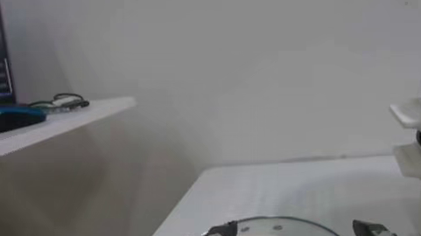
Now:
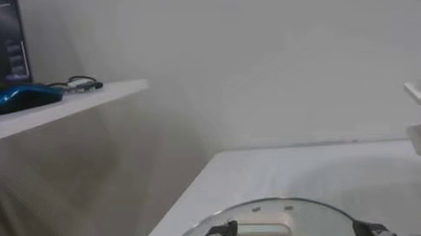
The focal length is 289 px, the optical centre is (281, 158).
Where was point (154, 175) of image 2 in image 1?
[142, 192]
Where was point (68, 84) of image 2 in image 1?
[53, 102]
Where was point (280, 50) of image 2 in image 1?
[268, 67]
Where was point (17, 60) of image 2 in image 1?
[0, 78]
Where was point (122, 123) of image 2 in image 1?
[109, 140]
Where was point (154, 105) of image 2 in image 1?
[142, 121]
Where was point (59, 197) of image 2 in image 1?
[42, 216]
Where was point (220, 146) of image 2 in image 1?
[209, 162]
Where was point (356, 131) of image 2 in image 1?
[345, 147]
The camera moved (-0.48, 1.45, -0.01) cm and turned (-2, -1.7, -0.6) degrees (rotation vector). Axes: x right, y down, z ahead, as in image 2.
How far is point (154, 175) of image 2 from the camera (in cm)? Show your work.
In image 1: (142, 192)
Lens distortion: small
With the camera's turn undone = (142, 192) rotated by (2, 1.7, 0.6) degrees = (153, 180)
Parallax in y = 180 − 175 = 5 px, too small to triangulate
Depth ≈ 82.0 cm
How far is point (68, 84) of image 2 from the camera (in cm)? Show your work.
In image 1: (53, 102)
Lens distortion: small
With the camera's turn undone = (53, 102) rotated by (2, 1.7, 0.6) degrees = (66, 91)
Parallax in y = 91 − 84 = 7 px, too small to triangulate
Depth ≈ 55.4 cm
